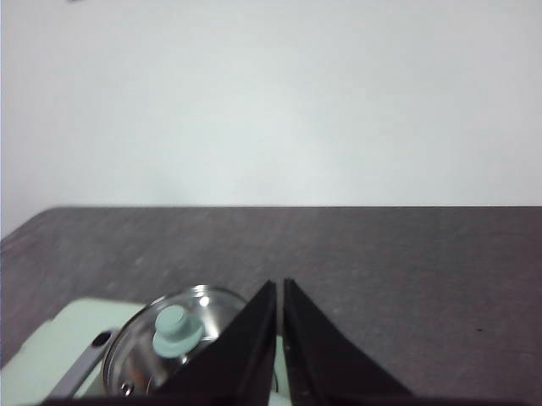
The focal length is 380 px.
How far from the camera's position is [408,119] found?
672 millimetres

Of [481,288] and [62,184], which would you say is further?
[62,184]

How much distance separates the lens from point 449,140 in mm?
672

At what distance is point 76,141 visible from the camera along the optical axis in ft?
2.997

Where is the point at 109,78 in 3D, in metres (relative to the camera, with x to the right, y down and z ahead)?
(-0.347, -0.256, 0.793)

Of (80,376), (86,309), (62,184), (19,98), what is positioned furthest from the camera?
(62,184)

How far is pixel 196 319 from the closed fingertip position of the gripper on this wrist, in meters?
0.274

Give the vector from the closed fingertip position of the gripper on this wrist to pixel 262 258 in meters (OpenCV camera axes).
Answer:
(-0.028, 0.075, 0.578)

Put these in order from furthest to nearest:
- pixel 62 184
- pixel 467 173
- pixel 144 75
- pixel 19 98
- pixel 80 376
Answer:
pixel 62 184 > pixel 19 98 > pixel 144 75 > pixel 467 173 > pixel 80 376

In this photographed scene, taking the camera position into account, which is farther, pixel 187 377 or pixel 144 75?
pixel 144 75

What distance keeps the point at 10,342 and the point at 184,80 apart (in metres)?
0.548

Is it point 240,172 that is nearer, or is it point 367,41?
point 367,41

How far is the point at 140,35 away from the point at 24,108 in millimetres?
389

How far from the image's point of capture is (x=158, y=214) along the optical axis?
914 mm

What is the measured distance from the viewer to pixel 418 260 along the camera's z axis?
0.627m

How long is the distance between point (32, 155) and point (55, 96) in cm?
21.3

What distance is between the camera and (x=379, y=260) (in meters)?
0.641

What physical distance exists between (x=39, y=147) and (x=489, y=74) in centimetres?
99.2

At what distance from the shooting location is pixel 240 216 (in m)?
0.840

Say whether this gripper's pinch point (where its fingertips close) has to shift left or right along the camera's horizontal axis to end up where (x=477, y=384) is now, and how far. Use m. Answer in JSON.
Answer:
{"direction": "right", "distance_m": 0.228}

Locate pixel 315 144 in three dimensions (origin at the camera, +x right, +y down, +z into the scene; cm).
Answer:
(7.4, -11.3, 74.8)

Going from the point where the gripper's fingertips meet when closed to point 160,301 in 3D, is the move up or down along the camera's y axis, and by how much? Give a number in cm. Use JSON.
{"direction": "down", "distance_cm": 8.3}

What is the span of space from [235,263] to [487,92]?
51.1 centimetres

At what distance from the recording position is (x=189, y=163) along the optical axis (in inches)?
33.78

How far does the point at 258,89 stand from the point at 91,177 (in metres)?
0.520

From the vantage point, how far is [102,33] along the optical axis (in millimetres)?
743

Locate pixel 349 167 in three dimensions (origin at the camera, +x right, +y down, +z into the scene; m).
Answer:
(0.142, -0.069, 0.754)
